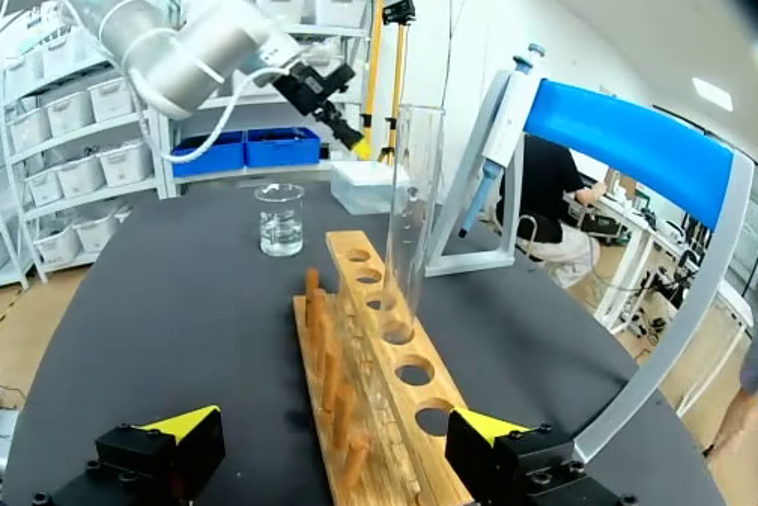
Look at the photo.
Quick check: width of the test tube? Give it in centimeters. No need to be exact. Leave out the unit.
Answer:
2
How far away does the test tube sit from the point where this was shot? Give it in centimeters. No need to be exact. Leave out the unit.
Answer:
11
